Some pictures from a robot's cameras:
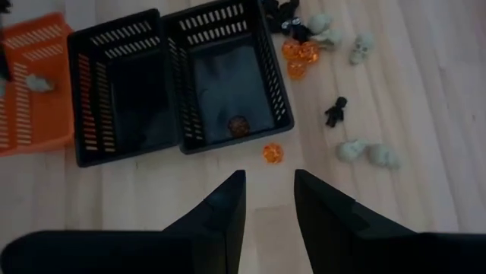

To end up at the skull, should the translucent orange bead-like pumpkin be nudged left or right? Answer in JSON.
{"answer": "right"}
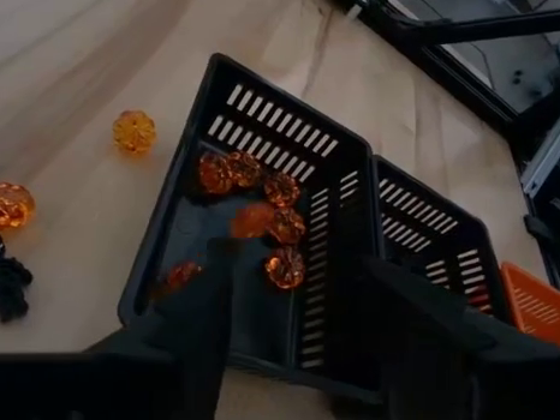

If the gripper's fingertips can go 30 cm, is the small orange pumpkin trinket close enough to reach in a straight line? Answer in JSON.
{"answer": true}
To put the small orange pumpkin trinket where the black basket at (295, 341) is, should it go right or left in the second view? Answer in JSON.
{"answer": "right"}
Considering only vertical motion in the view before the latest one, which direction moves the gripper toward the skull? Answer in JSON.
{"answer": "up"}
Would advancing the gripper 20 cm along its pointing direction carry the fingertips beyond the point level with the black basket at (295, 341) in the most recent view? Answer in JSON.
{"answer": true}
